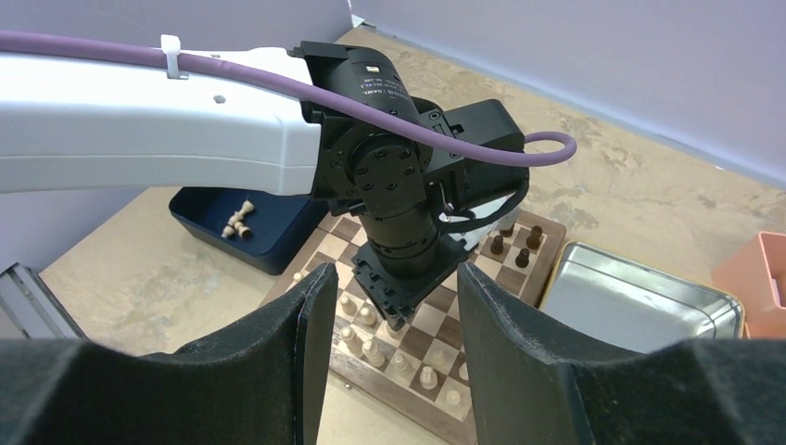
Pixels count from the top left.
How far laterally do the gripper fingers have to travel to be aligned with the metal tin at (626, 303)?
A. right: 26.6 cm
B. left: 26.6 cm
A
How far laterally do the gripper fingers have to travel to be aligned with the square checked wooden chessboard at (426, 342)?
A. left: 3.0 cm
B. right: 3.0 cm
B
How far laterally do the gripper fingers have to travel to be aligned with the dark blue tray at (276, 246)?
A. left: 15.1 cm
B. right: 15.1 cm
A
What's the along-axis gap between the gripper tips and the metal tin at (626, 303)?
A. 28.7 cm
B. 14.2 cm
B
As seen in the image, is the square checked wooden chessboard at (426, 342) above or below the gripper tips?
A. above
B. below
B
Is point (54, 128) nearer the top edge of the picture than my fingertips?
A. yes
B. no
A
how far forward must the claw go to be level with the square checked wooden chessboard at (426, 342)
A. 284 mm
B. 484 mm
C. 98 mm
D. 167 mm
C
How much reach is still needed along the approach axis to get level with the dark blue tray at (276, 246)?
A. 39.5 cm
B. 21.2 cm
B
